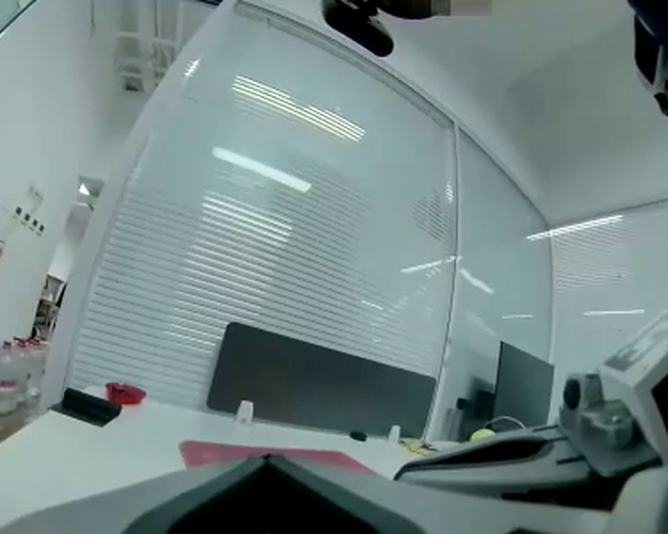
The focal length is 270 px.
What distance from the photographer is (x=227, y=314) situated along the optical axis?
2.126 feet

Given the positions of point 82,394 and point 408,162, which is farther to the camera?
point 408,162

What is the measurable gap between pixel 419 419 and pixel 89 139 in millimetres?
3278

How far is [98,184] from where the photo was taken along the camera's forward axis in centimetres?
199.9

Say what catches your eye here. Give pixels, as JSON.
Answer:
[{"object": "mat", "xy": [246, 456]}]

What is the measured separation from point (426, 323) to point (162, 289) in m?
0.910

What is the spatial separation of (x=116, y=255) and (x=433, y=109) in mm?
1649

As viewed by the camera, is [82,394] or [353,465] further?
[353,465]

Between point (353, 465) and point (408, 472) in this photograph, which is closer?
point (408, 472)

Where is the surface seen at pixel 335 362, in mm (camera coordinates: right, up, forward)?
(12, -271, 749)

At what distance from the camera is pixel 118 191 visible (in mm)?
559

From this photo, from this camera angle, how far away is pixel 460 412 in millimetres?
1053

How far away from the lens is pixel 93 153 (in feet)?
6.514

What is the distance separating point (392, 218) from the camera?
104.7 centimetres

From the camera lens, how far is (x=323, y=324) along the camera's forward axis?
2.587ft

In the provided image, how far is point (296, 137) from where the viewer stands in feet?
2.982

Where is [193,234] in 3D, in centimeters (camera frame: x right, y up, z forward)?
(-36.2, 10.0, 65.1)

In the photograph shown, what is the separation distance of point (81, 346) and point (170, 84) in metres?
0.830
